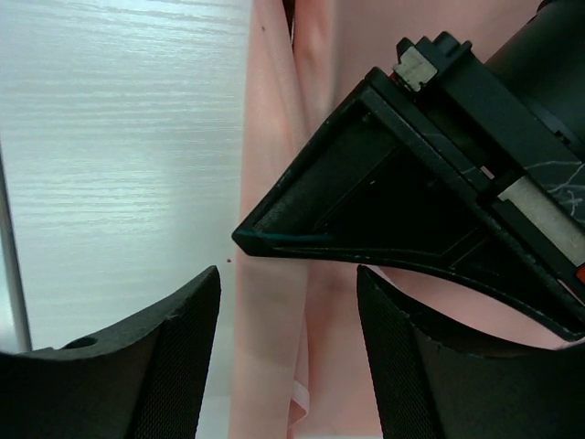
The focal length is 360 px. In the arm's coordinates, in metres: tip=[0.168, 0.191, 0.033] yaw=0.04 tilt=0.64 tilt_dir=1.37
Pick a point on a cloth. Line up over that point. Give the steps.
Cloth: pixel (302, 372)
Spot straight below the gripper: (277, 251)
Offset right in the image ≈ 0.011 m
Offset up in the image ≈ -0.070 m
Image right, in the arm's axes = (cos(yaw), sin(yaw)) = (cos(0.04), sin(0.04)) = (0.999, 0.040)
Image up, in the arm's axes = (-sin(yaw), cos(yaw)) = (-0.040, 0.999)
Move = offset right × image right + offset up × image up = 0.011 × (0.999, 0.040) + (-0.070) × (-0.040, 0.999) = (0.014, -0.069) m
New position = tip + move = (0.168, 0.191) + (0.014, -0.069) = (0.182, 0.122) m
Length of the move = √(0.014² + (-0.069)²) = 0.070 m
Lined up before the move (within 0.02 m)? 0.070 ≥ 0.02, so no
